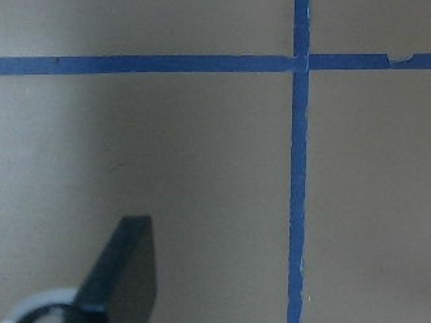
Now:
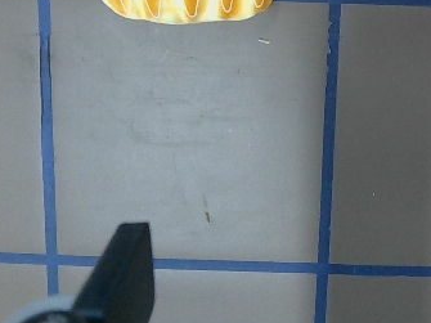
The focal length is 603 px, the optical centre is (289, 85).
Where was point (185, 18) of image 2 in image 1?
out of view
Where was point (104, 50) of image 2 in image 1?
out of view
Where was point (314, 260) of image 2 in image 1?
out of view
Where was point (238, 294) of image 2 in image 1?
out of view
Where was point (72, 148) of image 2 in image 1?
out of view
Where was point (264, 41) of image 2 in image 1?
out of view
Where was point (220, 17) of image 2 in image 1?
out of view
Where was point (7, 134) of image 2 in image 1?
out of view
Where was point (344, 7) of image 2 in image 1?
out of view
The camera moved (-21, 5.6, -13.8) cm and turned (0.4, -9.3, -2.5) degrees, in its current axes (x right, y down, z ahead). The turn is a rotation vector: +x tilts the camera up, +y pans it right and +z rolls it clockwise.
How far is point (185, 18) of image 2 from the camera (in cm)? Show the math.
Match in image 1: out of view, so can't triangulate
Depth by eye ≈ 46.4 cm
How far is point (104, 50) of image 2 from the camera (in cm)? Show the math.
Match in image 1: out of view, so can't triangulate
Depth by eye ≈ 49.8 cm
